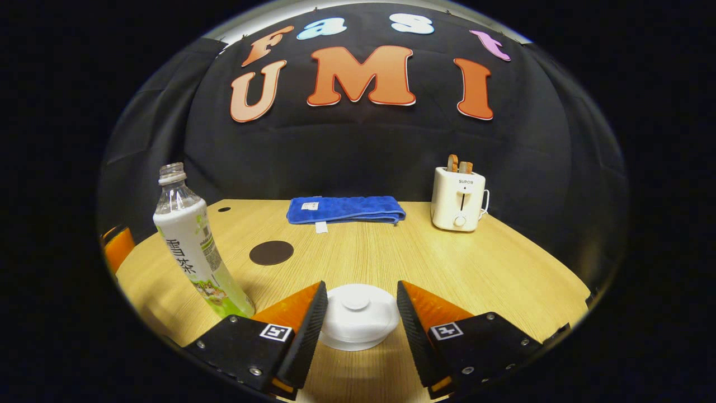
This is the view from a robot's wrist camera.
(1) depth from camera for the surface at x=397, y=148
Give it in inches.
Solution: It's about 22.8 in away.
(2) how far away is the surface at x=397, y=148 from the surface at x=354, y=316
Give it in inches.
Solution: Estimated: 23.0 in.
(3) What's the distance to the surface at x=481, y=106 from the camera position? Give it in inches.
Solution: Estimated at 17.8 in.
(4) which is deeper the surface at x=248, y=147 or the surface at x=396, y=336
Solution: The surface at x=248, y=147 is deeper.
